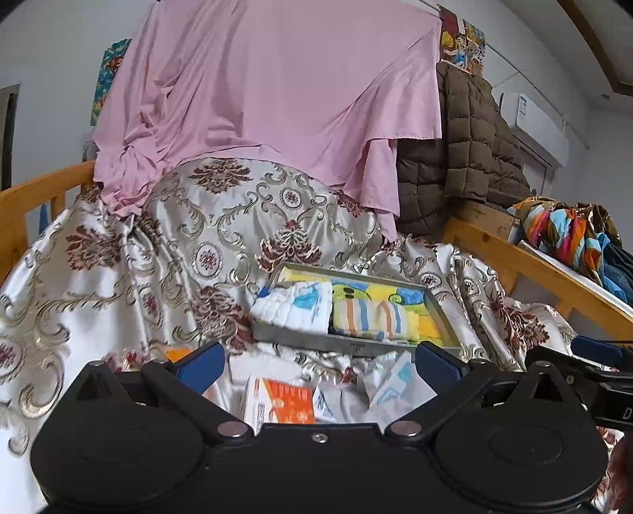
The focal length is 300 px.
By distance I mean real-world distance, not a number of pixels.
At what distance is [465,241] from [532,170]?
1.533 m

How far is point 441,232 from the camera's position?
36.21 inches

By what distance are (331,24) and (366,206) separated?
0.822 meters

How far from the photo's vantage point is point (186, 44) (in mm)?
770

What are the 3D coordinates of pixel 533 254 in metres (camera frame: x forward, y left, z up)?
(0.619, -0.549, 0.049)

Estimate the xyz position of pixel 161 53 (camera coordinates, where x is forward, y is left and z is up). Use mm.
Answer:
(749, 587, 810)

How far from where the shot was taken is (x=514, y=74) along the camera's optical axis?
1.288 m

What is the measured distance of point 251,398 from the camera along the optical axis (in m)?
0.282

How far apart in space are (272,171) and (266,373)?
23.55 inches

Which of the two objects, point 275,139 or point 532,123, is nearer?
point 275,139

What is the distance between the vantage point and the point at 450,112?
2.615 ft

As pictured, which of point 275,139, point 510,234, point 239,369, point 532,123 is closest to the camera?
point 239,369

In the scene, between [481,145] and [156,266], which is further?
[481,145]

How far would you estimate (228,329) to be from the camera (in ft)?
1.419

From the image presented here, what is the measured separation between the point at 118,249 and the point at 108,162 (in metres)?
0.467

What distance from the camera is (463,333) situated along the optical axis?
1.719 feet

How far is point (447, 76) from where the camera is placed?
0.785 m

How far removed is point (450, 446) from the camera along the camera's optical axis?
0.050 meters

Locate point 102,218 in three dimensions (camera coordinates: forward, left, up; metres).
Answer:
(0.516, 0.481, 0.121)

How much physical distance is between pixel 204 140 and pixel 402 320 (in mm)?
905

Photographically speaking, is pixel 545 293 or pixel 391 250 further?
pixel 391 250

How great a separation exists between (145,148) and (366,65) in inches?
36.04

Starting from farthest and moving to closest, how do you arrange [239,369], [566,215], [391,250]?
[391,250] > [566,215] > [239,369]
